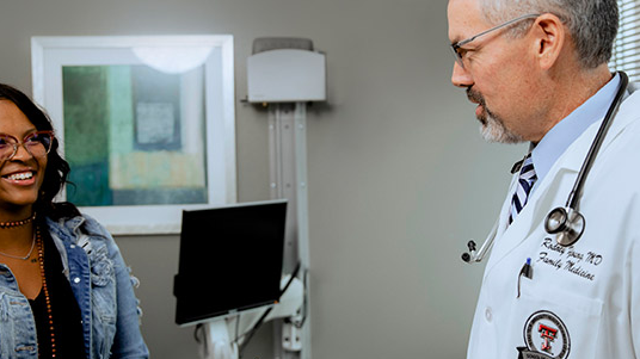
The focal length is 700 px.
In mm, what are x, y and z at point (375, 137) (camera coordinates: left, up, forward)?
(-235, 177, 2970)

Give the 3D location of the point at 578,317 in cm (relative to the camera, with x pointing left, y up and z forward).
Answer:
(-35, -19, 95)

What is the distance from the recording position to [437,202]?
118 inches

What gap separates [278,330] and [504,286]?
1.97 metres

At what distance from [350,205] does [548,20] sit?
6.37ft

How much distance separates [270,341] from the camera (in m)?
2.98

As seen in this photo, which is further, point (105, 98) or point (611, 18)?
point (105, 98)

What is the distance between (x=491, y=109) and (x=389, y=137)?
5.88 feet

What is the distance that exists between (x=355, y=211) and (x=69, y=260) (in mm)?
1409

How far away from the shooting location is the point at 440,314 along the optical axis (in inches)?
119

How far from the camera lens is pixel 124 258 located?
114 inches

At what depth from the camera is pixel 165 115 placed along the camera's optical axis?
289 cm

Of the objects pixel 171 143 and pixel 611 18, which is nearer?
pixel 611 18

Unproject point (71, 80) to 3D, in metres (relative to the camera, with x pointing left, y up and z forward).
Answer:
(1.00, 0.40, 2.86)

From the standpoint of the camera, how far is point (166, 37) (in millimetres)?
2852

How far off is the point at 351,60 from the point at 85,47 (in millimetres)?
1076

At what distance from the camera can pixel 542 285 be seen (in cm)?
100

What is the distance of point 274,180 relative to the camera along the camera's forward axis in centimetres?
290

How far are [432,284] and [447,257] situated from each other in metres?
0.13

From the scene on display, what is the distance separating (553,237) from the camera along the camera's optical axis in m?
1.03
